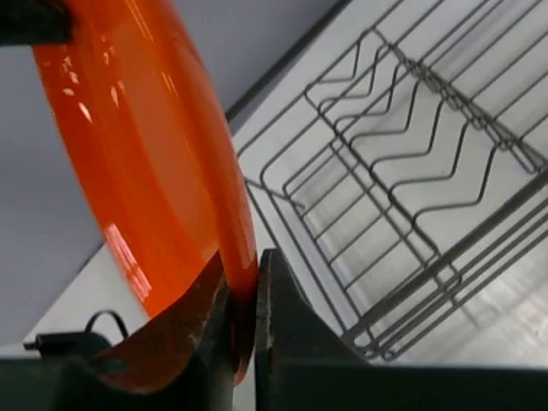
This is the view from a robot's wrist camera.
the spot at pixel column 330, row 119 depth (from camera):
0.576 m
the spot at pixel column 29, row 168 depth from viewpoint:
0.630 m
the spot at pixel column 129, row 245 to the spot at pixel column 385, row 310 straight line:
0.263 m
nearer of the spot at pixel column 71, row 9 and the spot at pixel column 33, row 298:
the spot at pixel column 71, row 9
the spot at pixel column 129, row 245 distance from lens:
0.219 m
viewer distance to the spot at pixel column 385, row 310:
0.433 m
the spot at pixel column 139, row 104 distance from viewpoint:
0.187 m
